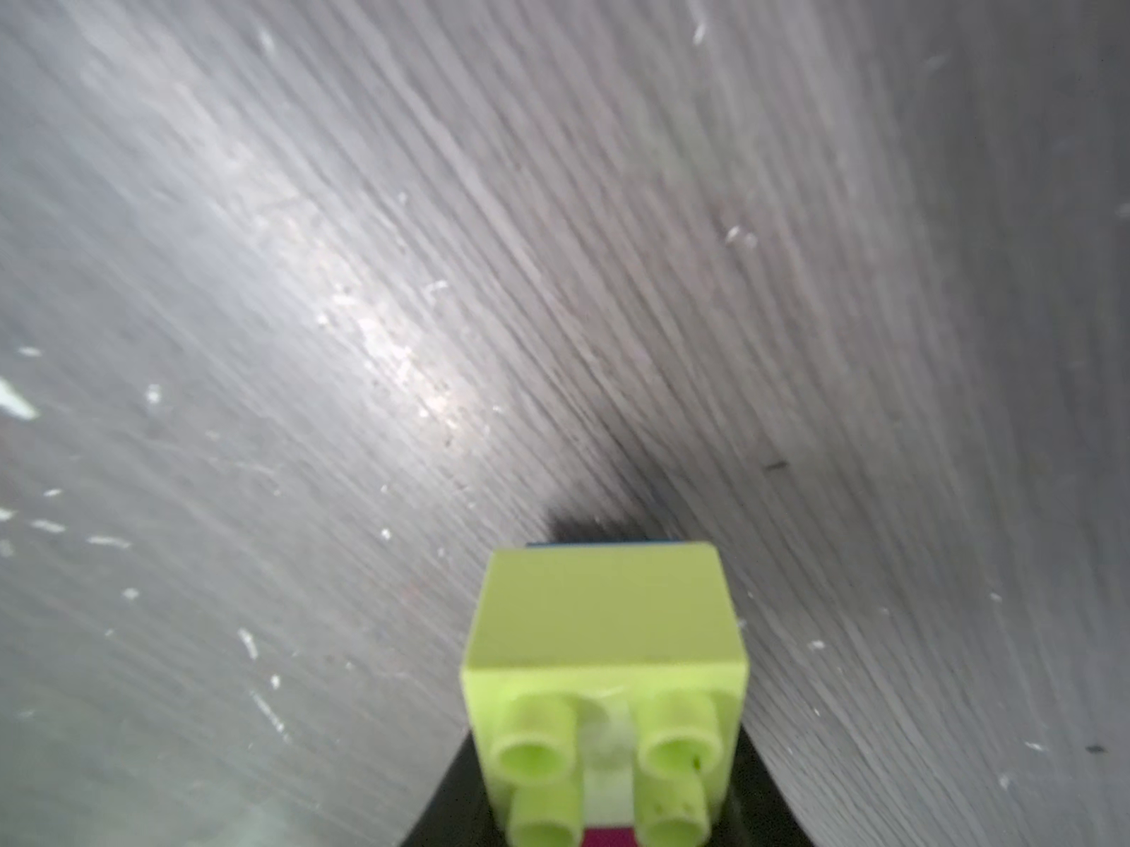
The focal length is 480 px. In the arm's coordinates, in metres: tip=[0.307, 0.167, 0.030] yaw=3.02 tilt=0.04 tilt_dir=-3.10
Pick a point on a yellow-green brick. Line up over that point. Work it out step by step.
Yellow-green brick: at (605, 665)
Spot straight below the gripper: (621, 616)
Error right in the image ≈ -0.003 m
Error up in the image ≈ 0.038 m (measured parallel to the ground, though from here the point appears below the landing spot)
Image right, in the arm's axes = (cos(yaw), sin(yaw)) = (cos(3.02), sin(3.02)) = (-0.993, 0.121)
Image up, in the arm's axes = (-sin(yaw), cos(yaw)) = (-0.121, -0.993)
Move = error right × image right + error up × image up = -0.003 × (-0.993, 0.121) + 0.038 × (-0.121, -0.993) = (-0.002, -0.038) m
Target = tip + move = (0.307, 0.167) + (-0.002, -0.038) = (0.305, 0.129) m
Length of the move = √((-0.002)² + (-0.038)²) = 0.038 m
Lined up already (within 0.02 m)? 0.038 ≥ 0.02, so no
